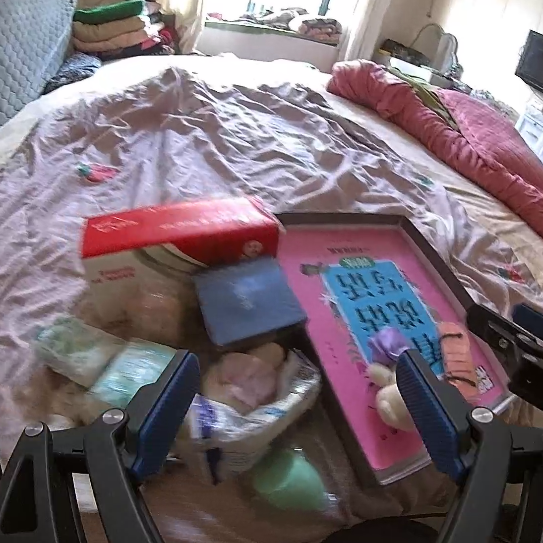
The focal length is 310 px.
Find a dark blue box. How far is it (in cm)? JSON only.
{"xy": [249, 301], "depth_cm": 22.9}
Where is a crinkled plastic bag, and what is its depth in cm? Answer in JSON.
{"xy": [241, 421], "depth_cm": 16.3}
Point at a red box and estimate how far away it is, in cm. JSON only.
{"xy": [179, 227], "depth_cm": 23.7}
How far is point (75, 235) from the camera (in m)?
0.29
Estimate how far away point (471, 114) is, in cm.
93.1
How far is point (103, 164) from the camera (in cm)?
41.3
